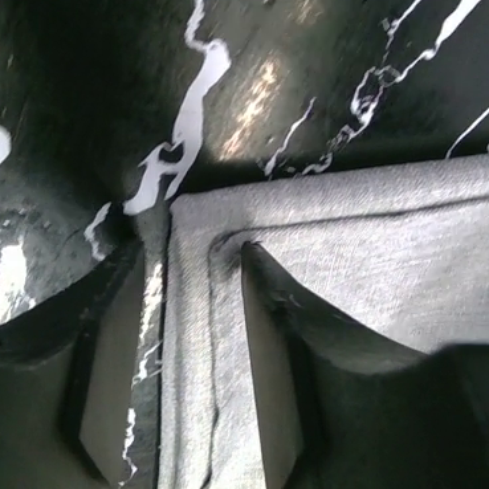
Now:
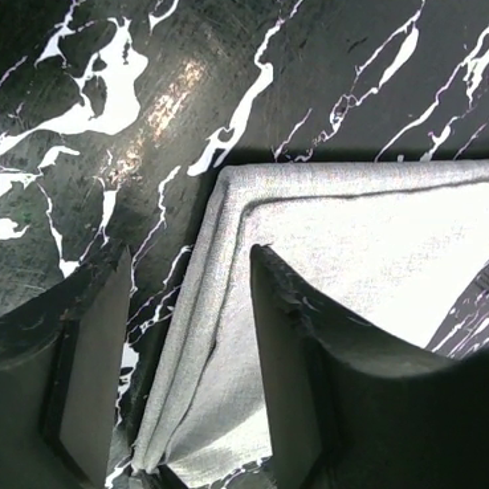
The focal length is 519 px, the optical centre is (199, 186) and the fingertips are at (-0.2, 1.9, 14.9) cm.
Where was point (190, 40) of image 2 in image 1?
[56, 25]
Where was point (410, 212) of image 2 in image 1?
out of view
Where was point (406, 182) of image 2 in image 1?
out of view
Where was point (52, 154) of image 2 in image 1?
out of view
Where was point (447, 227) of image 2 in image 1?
out of view
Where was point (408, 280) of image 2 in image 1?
out of view
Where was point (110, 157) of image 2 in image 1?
out of view
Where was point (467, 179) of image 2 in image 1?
out of view
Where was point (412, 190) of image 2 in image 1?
out of view
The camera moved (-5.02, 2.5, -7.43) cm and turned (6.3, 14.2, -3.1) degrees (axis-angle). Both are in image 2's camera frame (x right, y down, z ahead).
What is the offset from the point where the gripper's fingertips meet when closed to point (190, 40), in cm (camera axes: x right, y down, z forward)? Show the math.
In image 1: (56, 25)
Lens distortion: small
With the camera's turn undone = (56, 25) rotated by (-6.3, -14.2, 3.1) degrees = (-80, 61)
Parallax in x = -80 − 190 = -270 px
Pixels from centre = -80 − 199 = -279 px
Depth = (focal length × move right − pixels from centre × move ahead) ÷ parallax = (519 × (-5.02) − (-279) × (-7.43)) ÷ (-270) = (-2605.38 − 2072.97) ÷ (-270) = -4678.35 ÷ (-270) = 17.3 cm
Right of the camera = (x − centre x) × depth ÷ focal length = (190 − 199) × 17.3 ÷ 519 = -0.3 cm
Down from the camera = (y − centre y) × depth ÷ focal length = (40 − 186) × 17.3 ÷ 519 = -4.9 cm
From the fingertips = (right, down, depth) − fingertips = (-0.3, -4.9, 17.3) − (-0.2, 1.9, 14.9) = (-0.1, -6.8, 2.4) cm
Between the fingers? no
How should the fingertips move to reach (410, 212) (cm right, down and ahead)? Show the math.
In image 1: out of view, so can't triangulate
Estimated depth ≈ 27.5 cm
Right of the camera = (x − centre x) × depth ÷ focal length = (410 − 199) × 27.5 ÷ 519 = 11.2 cm
Down from the camera = (y − centre y) × depth ÷ focal length = (212 − 186) × 27.5 ÷ 519 = 1.4 cm
From the fingertips = (right, down, depth) − fingertips = (11.2, 1.4, 27.5) − (-0.2, 1.9, 14.9) = (11.4, -0.5, 12.6) cm
Between the fingers? no
